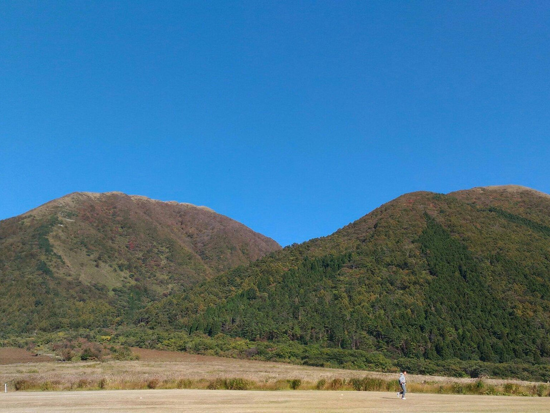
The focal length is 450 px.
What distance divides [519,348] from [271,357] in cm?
3571

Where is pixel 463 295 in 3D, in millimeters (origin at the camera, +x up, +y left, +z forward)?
(-15717, -33395, 79455)

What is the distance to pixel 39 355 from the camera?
67.8 metres

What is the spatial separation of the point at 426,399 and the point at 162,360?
4822cm

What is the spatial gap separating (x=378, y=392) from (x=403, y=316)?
52274mm

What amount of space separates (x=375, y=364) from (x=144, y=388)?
42.4m

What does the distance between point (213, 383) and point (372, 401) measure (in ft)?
35.1

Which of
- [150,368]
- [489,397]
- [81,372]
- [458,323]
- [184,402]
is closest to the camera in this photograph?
[184,402]

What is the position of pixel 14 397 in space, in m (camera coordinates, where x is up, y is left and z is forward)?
(-9.33, 12.73, 21.90)

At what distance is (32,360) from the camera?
2467 inches

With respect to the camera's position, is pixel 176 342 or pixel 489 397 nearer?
pixel 489 397

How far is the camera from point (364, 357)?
64.2m

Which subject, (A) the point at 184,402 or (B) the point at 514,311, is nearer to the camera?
(A) the point at 184,402

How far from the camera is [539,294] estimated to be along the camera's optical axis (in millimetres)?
77837

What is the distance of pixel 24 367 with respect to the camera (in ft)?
160

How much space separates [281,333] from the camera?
7793 cm

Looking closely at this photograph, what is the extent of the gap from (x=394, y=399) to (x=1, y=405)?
57.6 ft

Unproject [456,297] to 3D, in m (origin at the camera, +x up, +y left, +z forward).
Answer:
(-15.89, -31.84, 78.52)

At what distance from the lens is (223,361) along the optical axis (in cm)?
6399

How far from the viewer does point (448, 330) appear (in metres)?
69.3

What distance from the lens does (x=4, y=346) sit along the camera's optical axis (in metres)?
76.9

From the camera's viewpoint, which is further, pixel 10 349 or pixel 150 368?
pixel 10 349

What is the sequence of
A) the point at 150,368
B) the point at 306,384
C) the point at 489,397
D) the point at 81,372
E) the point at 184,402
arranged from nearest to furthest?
the point at 184,402 → the point at 489,397 → the point at 306,384 → the point at 81,372 → the point at 150,368
